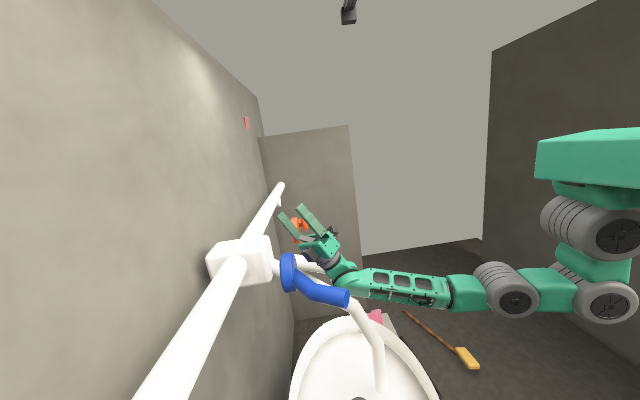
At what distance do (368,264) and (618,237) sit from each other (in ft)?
9.921

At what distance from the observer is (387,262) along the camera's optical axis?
3288mm

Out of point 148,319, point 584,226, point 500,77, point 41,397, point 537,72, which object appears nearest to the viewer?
point 41,397

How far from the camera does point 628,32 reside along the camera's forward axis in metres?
1.403

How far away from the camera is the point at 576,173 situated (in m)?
0.413

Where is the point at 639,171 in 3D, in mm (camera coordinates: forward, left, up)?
(345, -492, 44)

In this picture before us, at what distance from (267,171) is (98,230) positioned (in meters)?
1.641

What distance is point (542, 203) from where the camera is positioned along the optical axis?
6.863 ft

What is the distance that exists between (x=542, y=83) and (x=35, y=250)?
303.4 cm

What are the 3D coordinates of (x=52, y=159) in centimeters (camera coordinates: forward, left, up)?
(36.7, 43.7, 6.6)

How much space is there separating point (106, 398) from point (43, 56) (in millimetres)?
596

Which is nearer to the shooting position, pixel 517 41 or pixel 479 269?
pixel 479 269

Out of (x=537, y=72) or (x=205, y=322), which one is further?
(x=537, y=72)

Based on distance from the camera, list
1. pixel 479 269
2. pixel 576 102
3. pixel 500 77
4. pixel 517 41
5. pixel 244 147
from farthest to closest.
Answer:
pixel 500 77 > pixel 517 41 > pixel 576 102 > pixel 244 147 > pixel 479 269

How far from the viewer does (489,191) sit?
269.8 centimetres

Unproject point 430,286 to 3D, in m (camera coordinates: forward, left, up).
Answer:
(0.571, -0.281, -0.220)

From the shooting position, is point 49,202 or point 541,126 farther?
point 541,126

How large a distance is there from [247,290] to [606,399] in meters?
2.384

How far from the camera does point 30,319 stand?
12.23 inches

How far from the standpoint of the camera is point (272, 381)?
1.354m

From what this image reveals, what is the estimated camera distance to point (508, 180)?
2416mm

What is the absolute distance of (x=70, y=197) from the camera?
38.5 centimetres

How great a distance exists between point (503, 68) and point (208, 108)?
2.834 m
